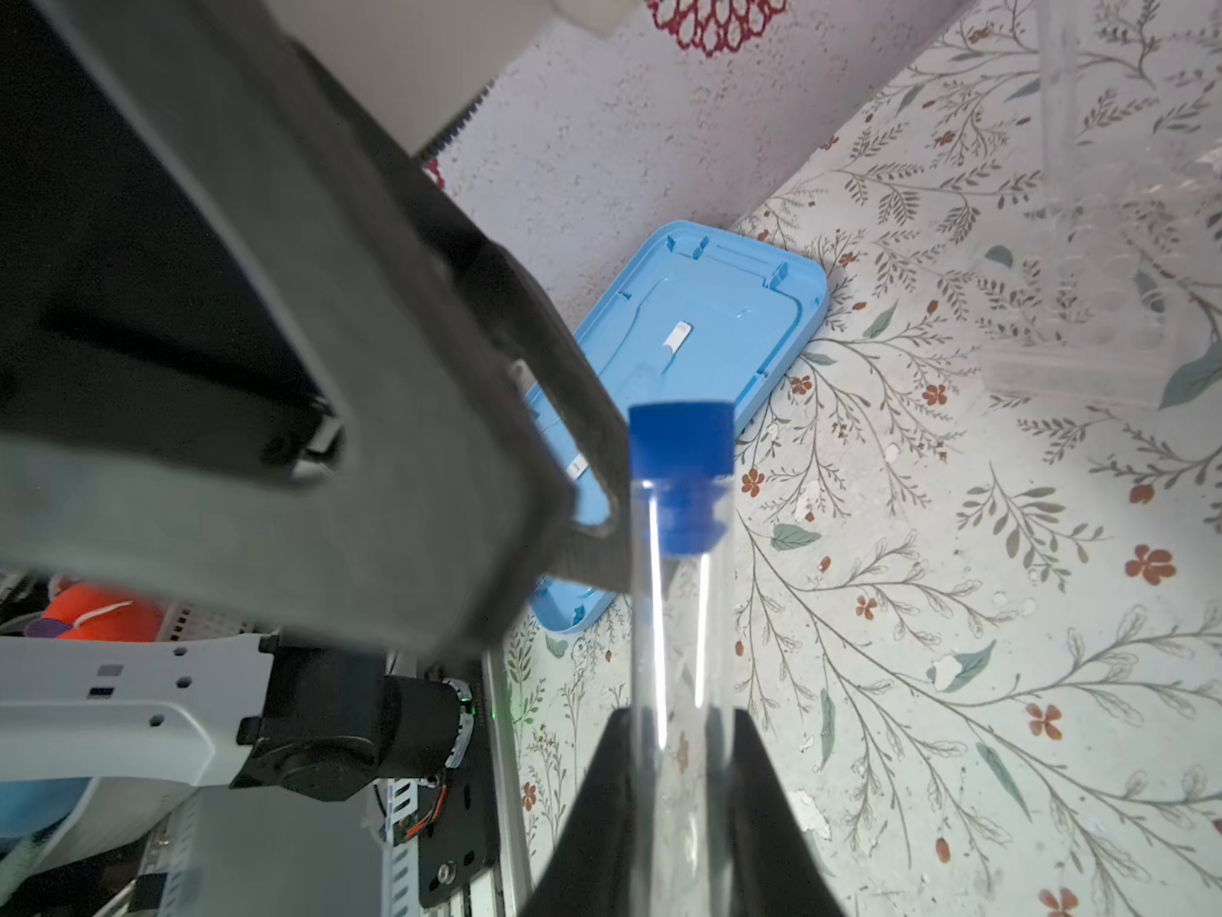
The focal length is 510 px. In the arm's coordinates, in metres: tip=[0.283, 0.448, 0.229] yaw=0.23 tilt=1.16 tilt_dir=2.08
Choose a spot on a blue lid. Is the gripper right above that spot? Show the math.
Blue lid: at (709, 313)
Spot straight below the gripper: (913, 792)
Offset right in the picture ~ -0.082 m
Offset up in the picture ~ 0.334 m
Picture right, in the arm's axes = (cos(yaw), sin(yaw)) = (cos(0.23), sin(0.23)) = (0.974, 0.228)
Picture up, in the arm's axes = (-sin(yaw), cos(yaw)) = (-0.228, 0.974)
Move = offset right * picture right + offset up * picture up = -0.082 * (0.974, 0.228) + 0.334 * (-0.228, 0.974) = (-0.156, 0.307) m
Target = tip + move = (0.283, 0.448) + (-0.156, 0.307) = (0.127, 0.755) m
Length of the move = sqrt((-0.156)**2 + 0.307**2) = 0.344 m
Lined up (within 0.02 m)? 0.344 >= 0.02, so no
